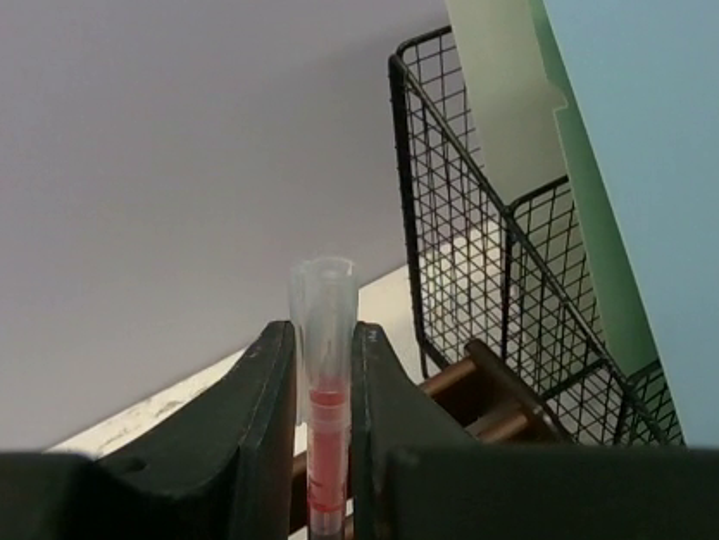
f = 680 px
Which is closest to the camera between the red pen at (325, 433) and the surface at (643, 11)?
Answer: the red pen at (325, 433)
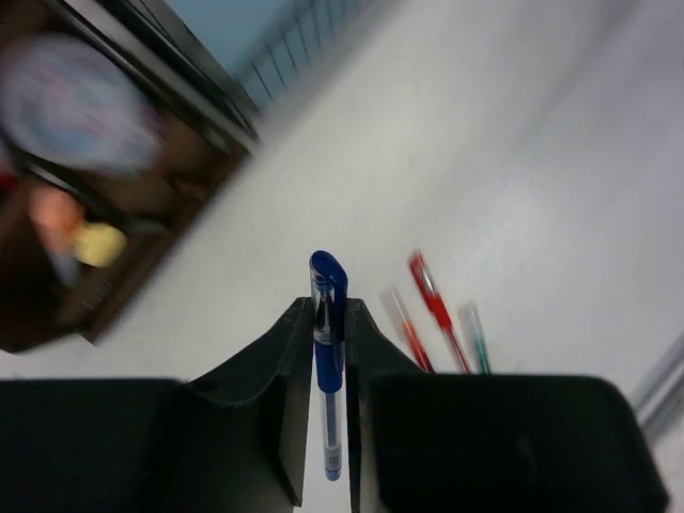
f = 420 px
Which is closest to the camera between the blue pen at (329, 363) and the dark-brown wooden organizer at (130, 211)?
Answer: the blue pen
